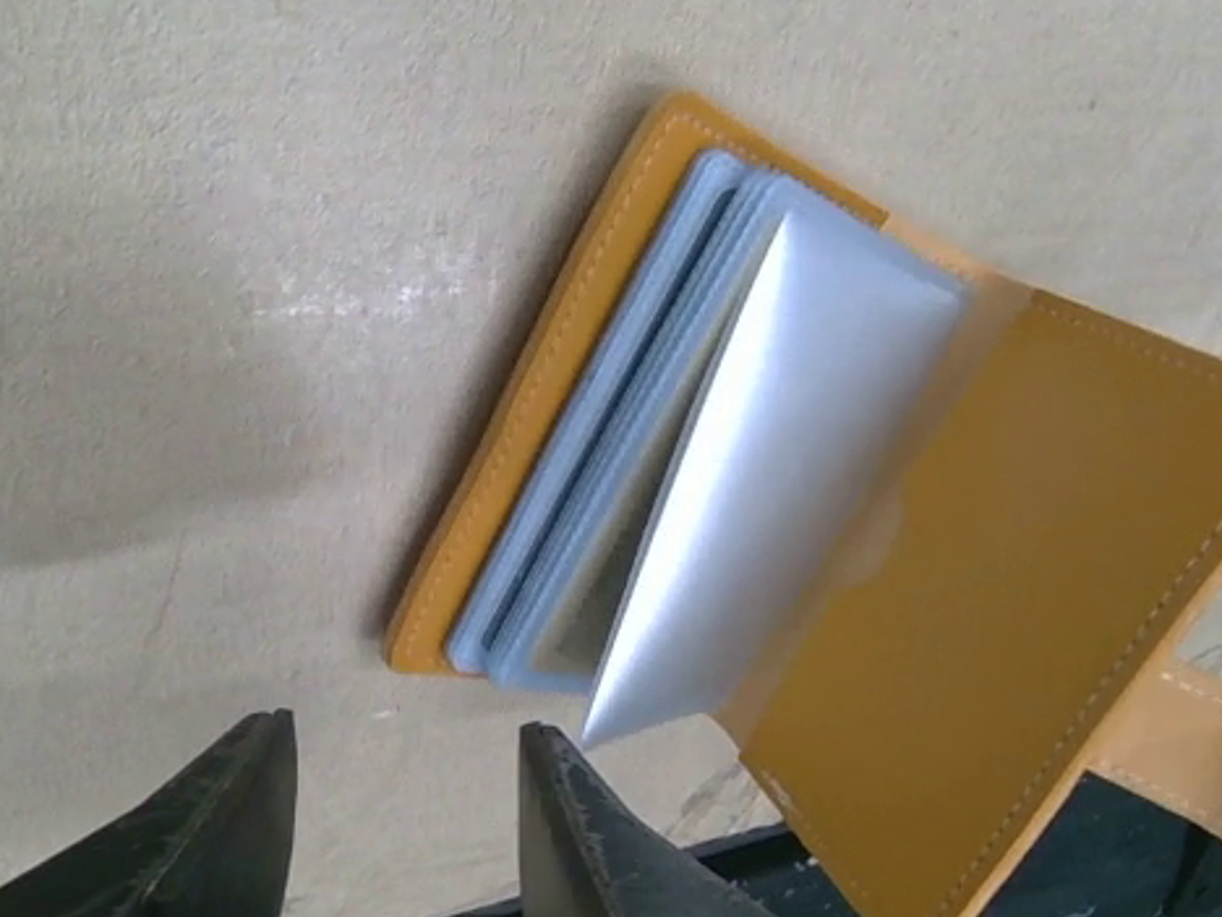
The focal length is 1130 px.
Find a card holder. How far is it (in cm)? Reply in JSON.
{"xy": [928, 560], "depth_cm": 19.7}
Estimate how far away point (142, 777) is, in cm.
19.5
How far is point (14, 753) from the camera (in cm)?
18.2
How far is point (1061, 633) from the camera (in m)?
0.17
